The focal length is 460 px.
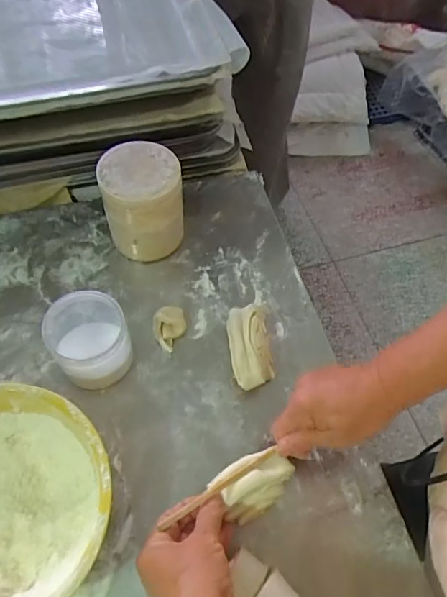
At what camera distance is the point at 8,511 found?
442 mm

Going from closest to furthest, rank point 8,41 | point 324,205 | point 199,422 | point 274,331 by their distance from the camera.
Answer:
1. point 199,422
2. point 274,331
3. point 8,41
4. point 324,205

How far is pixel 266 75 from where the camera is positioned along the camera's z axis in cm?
119.2

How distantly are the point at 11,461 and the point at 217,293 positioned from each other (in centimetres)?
30.0

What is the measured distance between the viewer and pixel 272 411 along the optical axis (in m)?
0.529

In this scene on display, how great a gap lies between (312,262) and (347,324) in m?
0.259

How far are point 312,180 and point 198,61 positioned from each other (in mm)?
1187

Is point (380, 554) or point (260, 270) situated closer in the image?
point (380, 554)

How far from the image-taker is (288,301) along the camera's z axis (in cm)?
60.3

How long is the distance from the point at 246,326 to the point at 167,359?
4.14 inches

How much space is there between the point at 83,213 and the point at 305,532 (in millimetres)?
495

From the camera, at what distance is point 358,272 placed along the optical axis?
1574 millimetres

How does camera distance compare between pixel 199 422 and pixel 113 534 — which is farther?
pixel 199 422

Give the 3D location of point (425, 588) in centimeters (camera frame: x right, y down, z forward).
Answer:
(19.7, 28.1, 44.9)

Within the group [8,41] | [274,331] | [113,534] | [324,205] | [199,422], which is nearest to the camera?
[113,534]

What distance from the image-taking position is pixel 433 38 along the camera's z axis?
1.796 meters

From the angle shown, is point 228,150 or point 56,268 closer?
point 56,268

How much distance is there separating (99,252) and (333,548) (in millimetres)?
452

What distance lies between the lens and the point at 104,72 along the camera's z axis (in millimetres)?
651

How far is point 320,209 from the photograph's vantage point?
169.8 centimetres

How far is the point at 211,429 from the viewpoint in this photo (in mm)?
515

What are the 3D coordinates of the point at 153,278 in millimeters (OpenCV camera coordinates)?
(-94, -27, 618)

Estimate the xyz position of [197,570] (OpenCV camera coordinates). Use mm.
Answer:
(-20, 204, 346)
